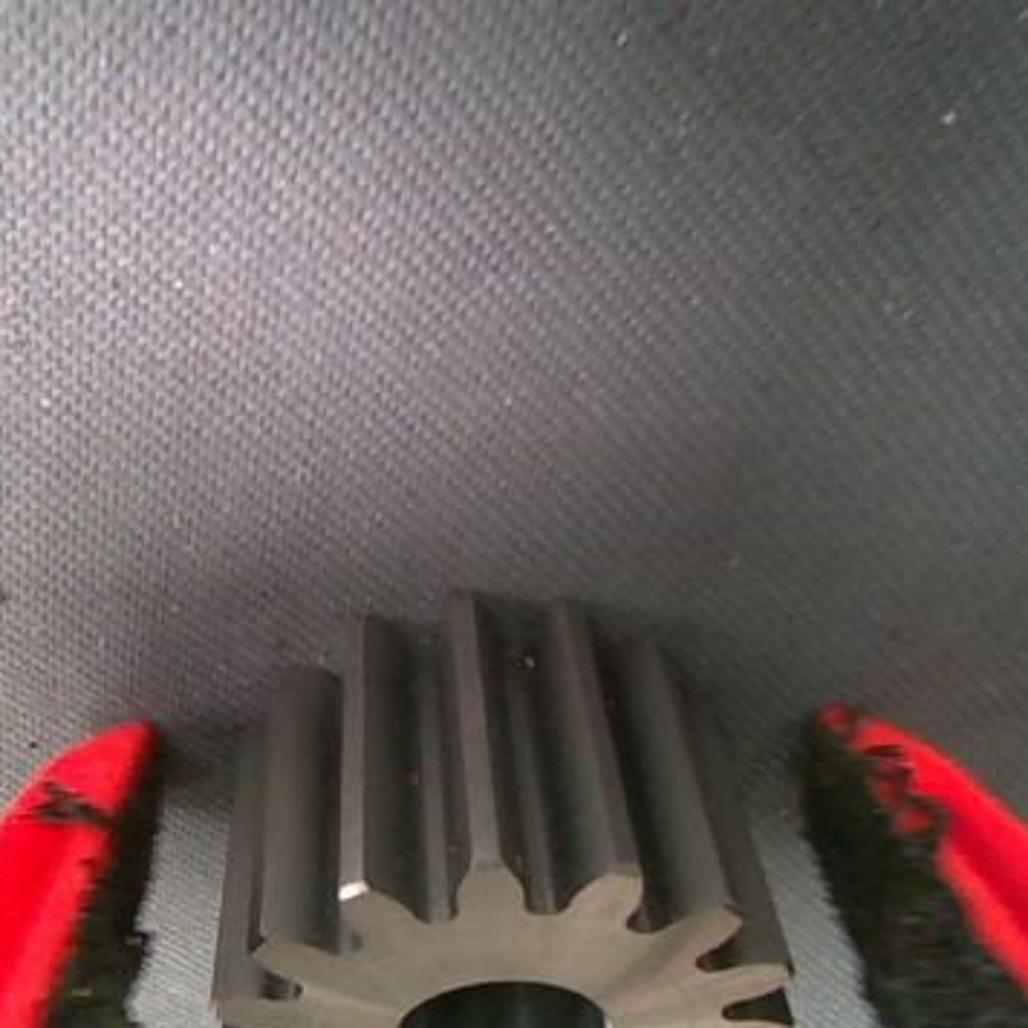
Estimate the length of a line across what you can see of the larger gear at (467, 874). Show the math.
Real span ≈ 3.8 cm
Endpoints: (226, 874), (760, 874)
Span in the image = 760 - 226 = 534 px
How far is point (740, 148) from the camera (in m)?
0.069
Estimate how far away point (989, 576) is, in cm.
8.6
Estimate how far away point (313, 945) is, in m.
0.072
